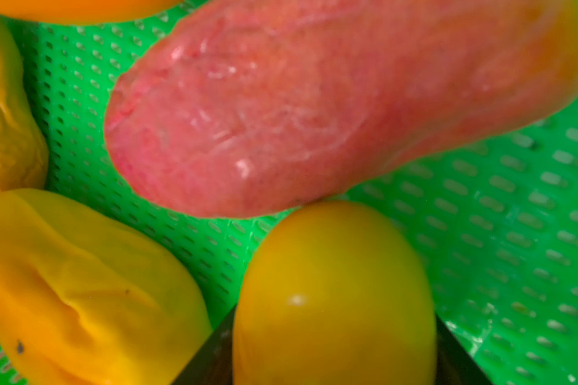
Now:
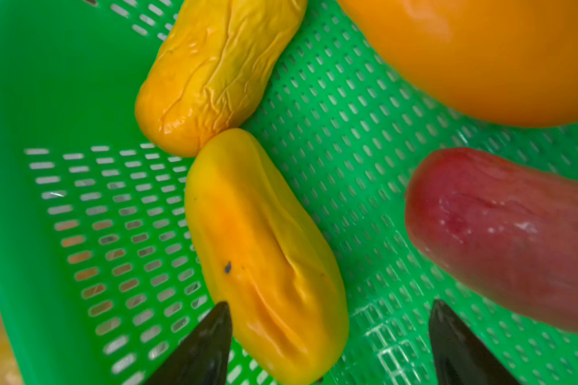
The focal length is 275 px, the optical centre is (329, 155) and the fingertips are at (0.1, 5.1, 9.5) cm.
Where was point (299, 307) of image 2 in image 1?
[90, 347]
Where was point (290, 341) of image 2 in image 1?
out of view
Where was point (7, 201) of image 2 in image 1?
out of view
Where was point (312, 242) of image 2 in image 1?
[105, 263]
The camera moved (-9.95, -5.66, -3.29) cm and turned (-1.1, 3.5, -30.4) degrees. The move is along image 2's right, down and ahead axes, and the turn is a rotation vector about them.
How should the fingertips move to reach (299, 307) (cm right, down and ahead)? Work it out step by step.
In image 1: (90, 347)
Lens distortion: small
Corrected for the turn = (90, 347) rotated by (1.1, -3.5, 30.4) degrees = (-7, 193)
Parallax in x = -7 - 299 = -306 px
Pixels from centre = -7 - 329 = -336 px
Depth = (focal length × move right - pixels from centre × move ahead) / parallax = (275 × (-9.95) - (-336) × (-3.29)) / (-306) = (-2736.25 - 1105.44) / (-306) = -3841.69 / (-306) = 12.6 cm
Right of the camera ≈ -1.4 cm
Down from the camera ≈ 6.5 cm
Offset = (right, down, depth) - fingertips = (-1.4, 6.5, 12.6) - (0.1, 5.1, 9.5) = (-1.5, 1.4, 3.1) cm
Between the fingers? no
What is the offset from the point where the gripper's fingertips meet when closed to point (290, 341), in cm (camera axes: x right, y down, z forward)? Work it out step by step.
In image 1: out of view, so can't triangulate
Depth ≈ 12.8 cm
Right of the camera ≈ -1.8 cm
Down from the camera ≈ 8.1 cm
Offset = (right, down, depth) - fingertips = (-1.8, 8.1, 12.8) - (0.1, 5.1, 9.5) = (-1.9, 3.0, 3.3) cm
Between the fingers? no
